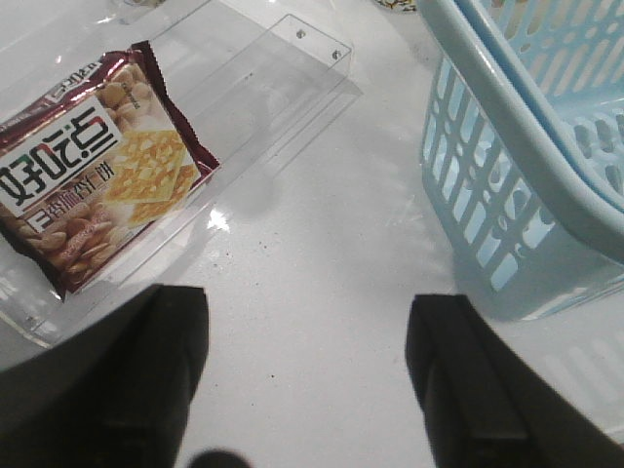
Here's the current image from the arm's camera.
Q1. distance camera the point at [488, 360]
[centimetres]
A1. ~8.7 cm

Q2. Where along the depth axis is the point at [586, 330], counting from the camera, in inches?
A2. ~13.7 in

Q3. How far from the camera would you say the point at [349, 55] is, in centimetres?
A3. ~48.4 cm

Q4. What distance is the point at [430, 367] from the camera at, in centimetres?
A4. ~9.5 cm

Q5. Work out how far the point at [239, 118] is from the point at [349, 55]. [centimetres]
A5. ~13.3 cm

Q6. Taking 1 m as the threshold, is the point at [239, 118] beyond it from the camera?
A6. no

